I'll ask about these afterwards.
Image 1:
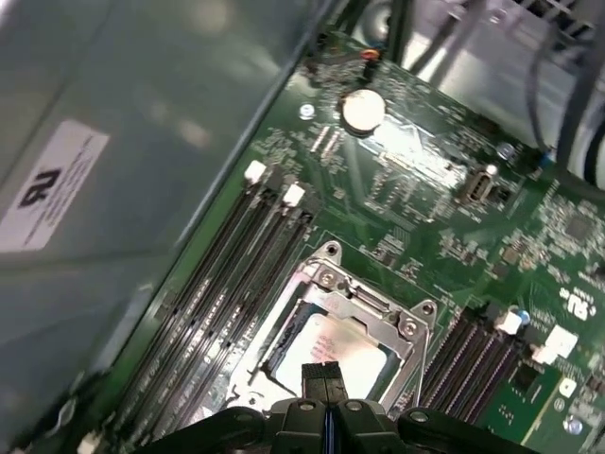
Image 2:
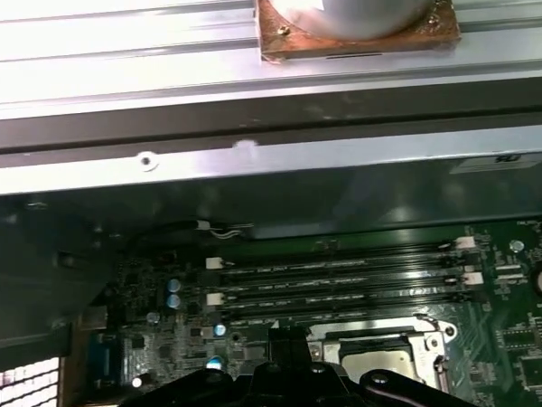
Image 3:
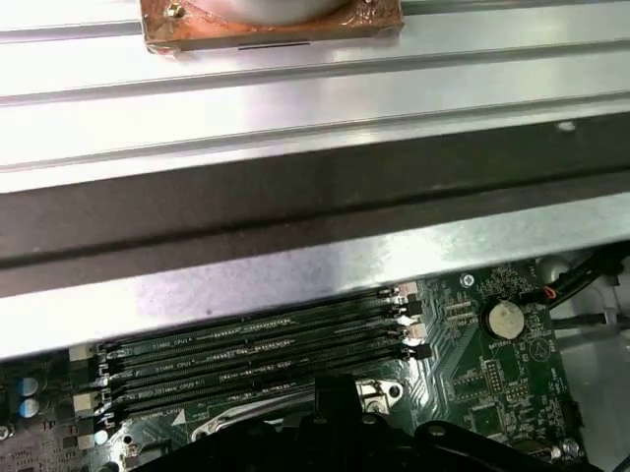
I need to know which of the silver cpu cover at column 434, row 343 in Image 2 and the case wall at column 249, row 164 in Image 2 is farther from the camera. the silver cpu cover
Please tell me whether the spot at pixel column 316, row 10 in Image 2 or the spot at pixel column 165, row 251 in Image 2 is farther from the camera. the spot at pixel column 316, row 10 in Image 2
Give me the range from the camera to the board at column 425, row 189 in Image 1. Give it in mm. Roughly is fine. 186 mm
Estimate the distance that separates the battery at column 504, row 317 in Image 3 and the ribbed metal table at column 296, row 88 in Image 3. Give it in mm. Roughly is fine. 174 mm
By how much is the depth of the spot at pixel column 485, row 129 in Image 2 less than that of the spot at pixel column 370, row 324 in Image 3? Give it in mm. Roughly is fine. 112 mm
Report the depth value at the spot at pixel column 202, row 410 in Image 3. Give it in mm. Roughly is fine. 180 mm
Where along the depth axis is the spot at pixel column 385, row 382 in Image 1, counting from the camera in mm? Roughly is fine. 182 mm
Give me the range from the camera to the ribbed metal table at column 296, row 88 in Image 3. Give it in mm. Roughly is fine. 236 mm
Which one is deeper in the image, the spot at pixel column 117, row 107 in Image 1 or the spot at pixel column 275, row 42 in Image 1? the spot at pixel column 275, row 42 in Image 1
